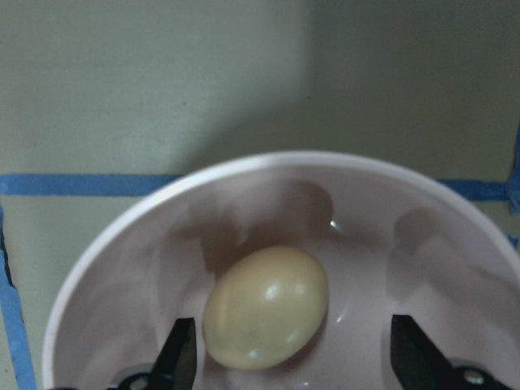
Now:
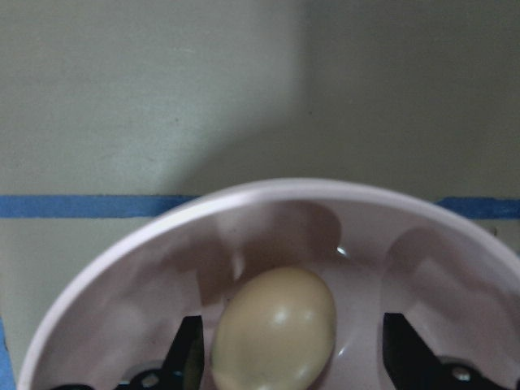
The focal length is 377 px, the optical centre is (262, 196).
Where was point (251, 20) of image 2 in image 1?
[255, 9]
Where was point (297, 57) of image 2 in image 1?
[298, 44]
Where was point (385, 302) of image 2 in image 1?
[379, 277]
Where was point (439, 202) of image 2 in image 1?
hidden
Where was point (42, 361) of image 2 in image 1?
[64, 315]
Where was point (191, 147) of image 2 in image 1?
[198, 129]
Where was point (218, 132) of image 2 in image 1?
[224, 114]
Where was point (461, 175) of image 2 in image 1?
[453, 157]
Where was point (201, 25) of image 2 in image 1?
[208, 13]
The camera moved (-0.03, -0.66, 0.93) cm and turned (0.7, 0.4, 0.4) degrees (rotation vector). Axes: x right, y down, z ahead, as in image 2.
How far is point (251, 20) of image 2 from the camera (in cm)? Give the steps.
In image 1: (255, 9)
Lens distortion: small
Corrected for the turn = (255, 9) rotated by (-0.7, -0.4, -0.4) degrees = (251, 15)
Disparity in y = 15 - 20 = -5 px, too small to triangulate
Depth by eye ≈ 13.7 cm
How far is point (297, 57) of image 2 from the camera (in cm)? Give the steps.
In image 1: (298, 44)
Lens distortion: small
Corrected for the turn = (298, 44) rotated by (-0.7, -0.4, -0.4) degrees = (294, 49)
Disparity in y = 49 - 57 = -8 px, too small to triangulate
Depth by eye ≈ 14.1 cm
